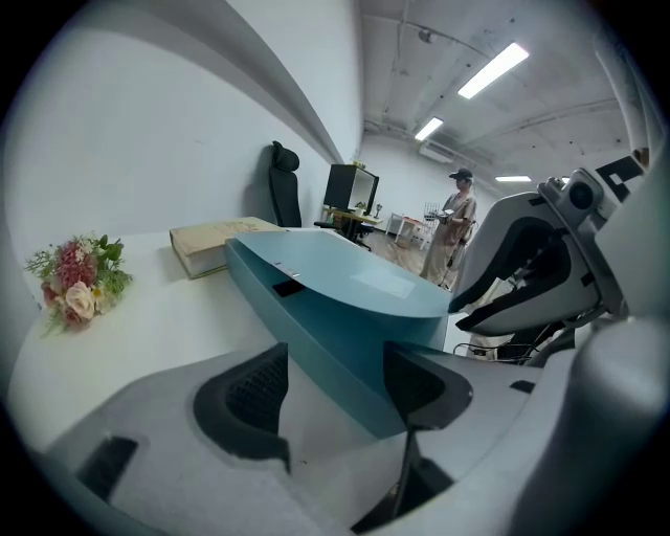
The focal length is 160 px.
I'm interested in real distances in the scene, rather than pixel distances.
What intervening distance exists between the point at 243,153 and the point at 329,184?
1115 millimetres

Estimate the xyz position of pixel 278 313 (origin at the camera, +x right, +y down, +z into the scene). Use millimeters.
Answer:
(-50, 44, 141)

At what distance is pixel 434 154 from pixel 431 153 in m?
0.094

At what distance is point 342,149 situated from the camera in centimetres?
210.0

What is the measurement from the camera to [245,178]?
29.27 inches

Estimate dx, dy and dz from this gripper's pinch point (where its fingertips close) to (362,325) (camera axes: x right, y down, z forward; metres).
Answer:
(0.020, -0.001, 0.027)

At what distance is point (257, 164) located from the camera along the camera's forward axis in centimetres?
78.5

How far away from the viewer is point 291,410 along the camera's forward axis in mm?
104

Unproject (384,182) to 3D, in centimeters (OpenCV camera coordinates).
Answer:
(156.7, -251.5, 423.4)

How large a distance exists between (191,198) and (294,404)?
0.751m

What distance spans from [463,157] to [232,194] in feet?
17.403

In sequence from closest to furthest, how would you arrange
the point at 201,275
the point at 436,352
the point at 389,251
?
the point at 436,352, the point at 201,275, the point at 389,251

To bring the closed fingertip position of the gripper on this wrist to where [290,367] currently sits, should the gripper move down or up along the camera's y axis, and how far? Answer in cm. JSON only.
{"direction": "down", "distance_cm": 4.8}

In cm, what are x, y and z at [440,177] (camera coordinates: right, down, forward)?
(324.3, -269.4, 381.0)

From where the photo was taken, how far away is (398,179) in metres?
4.125

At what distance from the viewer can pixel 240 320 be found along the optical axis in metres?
0.172

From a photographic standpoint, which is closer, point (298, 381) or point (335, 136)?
point (298, 381)

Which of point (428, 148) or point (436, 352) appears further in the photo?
point (428, 148)

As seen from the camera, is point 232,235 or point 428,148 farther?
point 428,148

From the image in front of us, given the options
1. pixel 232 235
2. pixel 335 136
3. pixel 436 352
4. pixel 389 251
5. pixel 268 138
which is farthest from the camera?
pixel 389 251

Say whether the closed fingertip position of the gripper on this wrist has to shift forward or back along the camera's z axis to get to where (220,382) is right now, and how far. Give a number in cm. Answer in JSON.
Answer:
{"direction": "back", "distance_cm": 6.8}

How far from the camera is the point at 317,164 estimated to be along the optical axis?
1780mm

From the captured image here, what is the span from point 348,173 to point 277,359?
67.17 inches

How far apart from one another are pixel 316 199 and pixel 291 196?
1.240 meters

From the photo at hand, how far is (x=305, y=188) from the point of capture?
166.5 centimetres

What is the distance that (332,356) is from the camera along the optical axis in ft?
0.340

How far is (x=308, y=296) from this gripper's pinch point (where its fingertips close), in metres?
0.061
